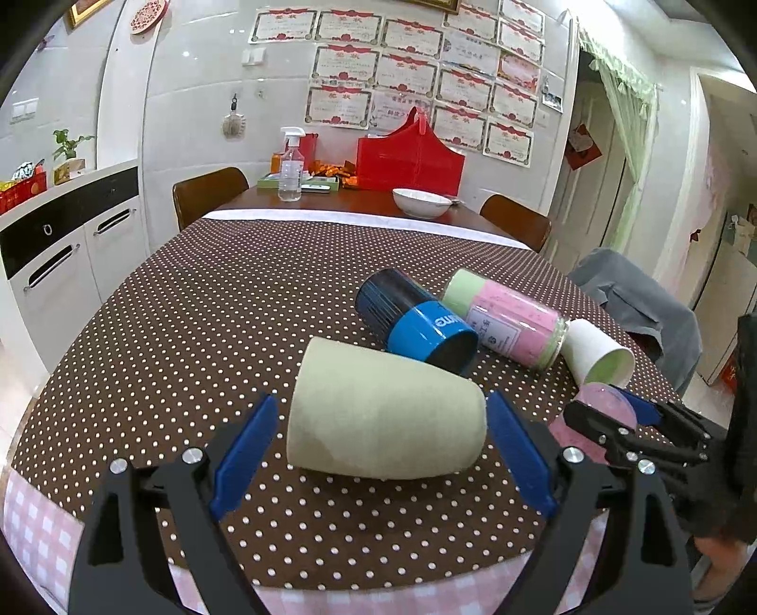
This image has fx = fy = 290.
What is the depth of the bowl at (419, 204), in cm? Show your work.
Physical span ~ 14.6 cm
Opposite edges: (393, 198), (447, 210)
Span in the image = sqrt((447 - 393)**2 + (210 - 198)**2) = 55 px
Distance from the camera = focal length * physical span / span in the image = 290 * 14.6 / 55 = 77.0 cm
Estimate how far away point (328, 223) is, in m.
0.578
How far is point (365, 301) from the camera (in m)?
0.268
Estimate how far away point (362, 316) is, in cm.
27.8
